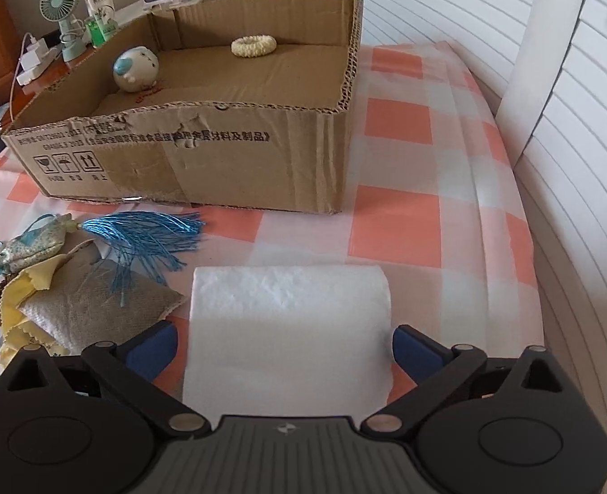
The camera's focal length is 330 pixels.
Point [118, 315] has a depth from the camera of 15.5 cm.
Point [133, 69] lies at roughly 24.9 cm from the camera.
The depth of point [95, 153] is 17.8 cm.
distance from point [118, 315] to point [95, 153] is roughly 10.6 cm
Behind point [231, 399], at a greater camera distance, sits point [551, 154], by 11.3 cm.
